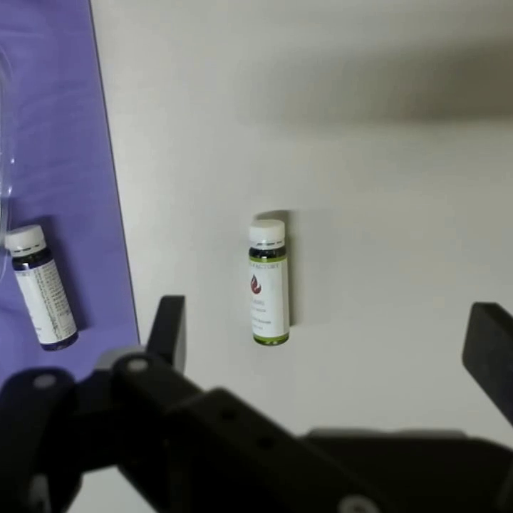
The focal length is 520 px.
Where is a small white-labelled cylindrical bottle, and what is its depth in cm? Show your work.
Pixel: (270, 285)
Opposite edges: (267, 218), (271, 346)
Apparent size = sqrt((271 - 267)**2 + (346 - 218)**2) = 128 px
Real size ~ 8.1 cm
Depth = focal length * real size / apparent size = 520 * 8.1 / 128 = 32.9 cm
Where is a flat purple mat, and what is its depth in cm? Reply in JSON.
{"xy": [64, 128], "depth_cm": 31.0}
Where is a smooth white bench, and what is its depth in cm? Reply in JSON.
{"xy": [449, 235], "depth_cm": 33.4}
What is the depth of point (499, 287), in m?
0.346
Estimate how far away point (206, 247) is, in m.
0.334
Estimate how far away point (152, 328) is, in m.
0.133
